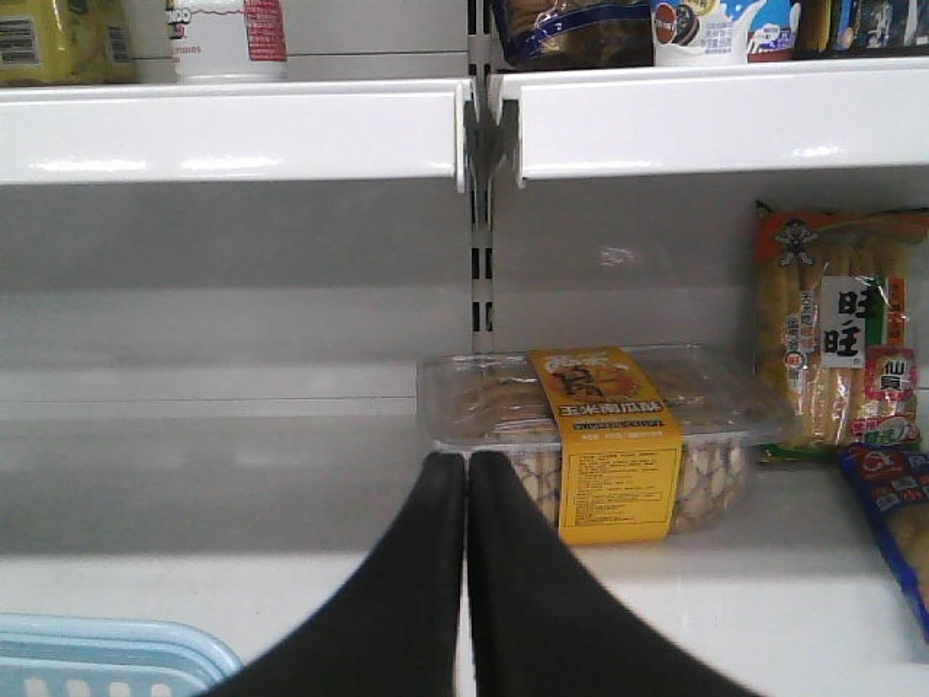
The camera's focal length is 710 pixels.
### On a centred gripper, which side is a bumper pad against the blue packet at (893, 514) least needed, left or right?
Left

### If this image had been mistakenly mirrored left-to-right, on which side of the blue packet at (893, 514) would the white bottle at (225, 35) appear, right or left?
Right

### To slide the basket at (102, 651) to the horizontal centre of the photo, which way should it move, left or right?
Right

### If this photo were printed on thin paper and viewed from the back against a light, which side would the white bottle at (225, 35) be on, right or left?
Right

